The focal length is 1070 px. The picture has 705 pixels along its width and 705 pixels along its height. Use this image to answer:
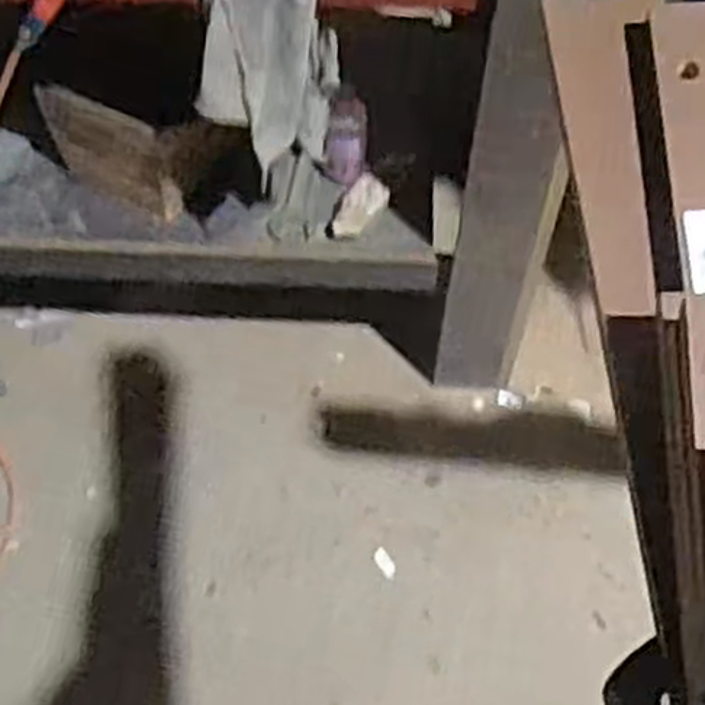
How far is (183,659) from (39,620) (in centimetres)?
21.9

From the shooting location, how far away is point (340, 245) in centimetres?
148.4

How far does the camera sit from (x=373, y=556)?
1.584 meters

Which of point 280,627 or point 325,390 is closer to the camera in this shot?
point 280,627

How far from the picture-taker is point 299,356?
1693 millimetres

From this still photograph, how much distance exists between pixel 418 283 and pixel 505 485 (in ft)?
1.129

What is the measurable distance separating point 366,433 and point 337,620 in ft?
0.960

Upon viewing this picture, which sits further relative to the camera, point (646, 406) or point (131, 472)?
point (131, 472)

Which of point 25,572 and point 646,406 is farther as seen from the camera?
point 25,572

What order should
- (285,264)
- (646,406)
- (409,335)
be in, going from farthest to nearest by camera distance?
1. (409,335)
2. (285,264)
3. (646,406)

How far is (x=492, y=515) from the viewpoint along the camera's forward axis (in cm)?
160.3

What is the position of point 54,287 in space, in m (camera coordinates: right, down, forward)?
(-0.439, -0.095, 1.557)

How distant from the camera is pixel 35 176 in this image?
1.519m

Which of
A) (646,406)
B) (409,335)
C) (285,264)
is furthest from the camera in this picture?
(409,335)

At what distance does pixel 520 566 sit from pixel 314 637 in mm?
315

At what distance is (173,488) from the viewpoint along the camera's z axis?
1626 millimetres

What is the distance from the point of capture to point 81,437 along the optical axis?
5.472 feet

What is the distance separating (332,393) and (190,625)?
1.360 feet

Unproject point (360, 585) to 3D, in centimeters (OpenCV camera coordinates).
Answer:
(1.1, 34.0, 156.4)

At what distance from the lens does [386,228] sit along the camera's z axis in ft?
4.855

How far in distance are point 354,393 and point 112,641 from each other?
1.703 ft

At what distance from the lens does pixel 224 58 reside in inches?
44.35

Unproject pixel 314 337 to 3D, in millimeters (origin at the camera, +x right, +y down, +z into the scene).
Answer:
(-62, -24, 1703)
